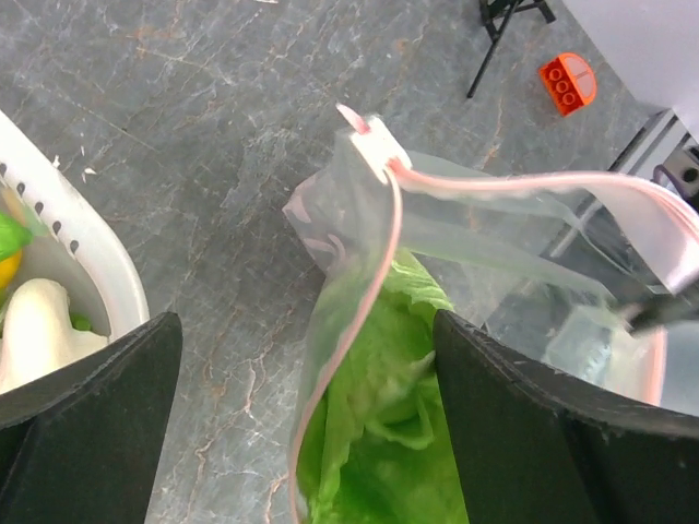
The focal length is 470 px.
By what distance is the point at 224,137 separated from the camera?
0.399 m

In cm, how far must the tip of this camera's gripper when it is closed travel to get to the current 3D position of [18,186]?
15.9

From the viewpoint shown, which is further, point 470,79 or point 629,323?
point 470,79

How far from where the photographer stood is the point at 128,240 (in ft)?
1.160

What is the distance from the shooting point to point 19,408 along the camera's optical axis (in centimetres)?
7.4

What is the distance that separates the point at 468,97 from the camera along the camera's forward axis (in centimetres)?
51.9

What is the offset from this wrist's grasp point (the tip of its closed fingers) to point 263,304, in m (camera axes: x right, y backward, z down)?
(-0.058, -0.240, 0.016)

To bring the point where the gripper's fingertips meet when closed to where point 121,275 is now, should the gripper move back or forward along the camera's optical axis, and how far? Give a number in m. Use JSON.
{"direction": "forward", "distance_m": 0.064}

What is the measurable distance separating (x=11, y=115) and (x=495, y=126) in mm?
459

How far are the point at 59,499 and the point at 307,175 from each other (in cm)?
37.1

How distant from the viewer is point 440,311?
0.482ft

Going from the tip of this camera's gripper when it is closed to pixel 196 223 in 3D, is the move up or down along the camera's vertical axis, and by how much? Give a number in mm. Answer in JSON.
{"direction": "up", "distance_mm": 51}

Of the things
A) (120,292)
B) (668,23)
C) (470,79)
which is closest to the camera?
(120,292)

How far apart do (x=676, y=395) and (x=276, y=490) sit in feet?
1.566

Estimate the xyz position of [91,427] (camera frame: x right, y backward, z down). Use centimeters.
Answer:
(-4.8, -8.4, 3.1)

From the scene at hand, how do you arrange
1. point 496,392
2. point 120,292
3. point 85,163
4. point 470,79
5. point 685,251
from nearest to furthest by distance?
1. point 496,392
2. point 685,251
3. point 120,292
4. point 85,163
5. point 470,79

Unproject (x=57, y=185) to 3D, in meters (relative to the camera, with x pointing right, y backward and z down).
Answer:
(-0.135, -0.207, -0.036)

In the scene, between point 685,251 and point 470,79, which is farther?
point 470,79

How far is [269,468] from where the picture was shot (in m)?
0.368

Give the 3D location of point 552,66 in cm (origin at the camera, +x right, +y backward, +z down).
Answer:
(23.4, -56.5, -22.8)

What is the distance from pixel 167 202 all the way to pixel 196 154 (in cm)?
4.9

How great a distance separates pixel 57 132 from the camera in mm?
345

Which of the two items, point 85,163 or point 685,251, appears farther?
point 85,163

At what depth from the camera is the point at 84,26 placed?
0.367m

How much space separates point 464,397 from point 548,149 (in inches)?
19.97

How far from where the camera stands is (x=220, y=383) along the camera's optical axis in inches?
14.32

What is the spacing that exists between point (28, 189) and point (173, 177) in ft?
0.580
